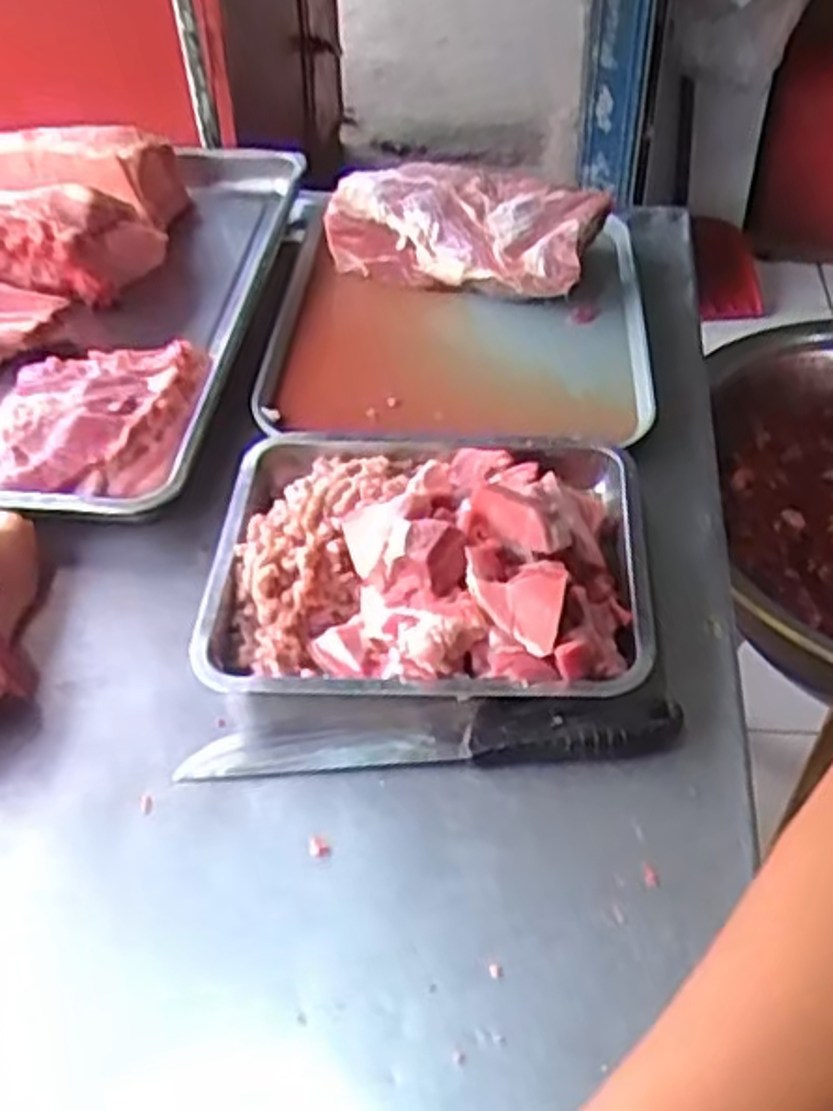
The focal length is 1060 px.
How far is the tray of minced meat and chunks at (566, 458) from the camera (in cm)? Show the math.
Opposite edges: (208, 571), (649, 573)
Actual span ~ 31.6 cm
Apparent span = sqrt((649 - 208)**2 + (573 - 571)**2) = 441 px
Distance = focal length * actual span / apparent span = 1060 * 31.6 / 441 = 76.0 cm
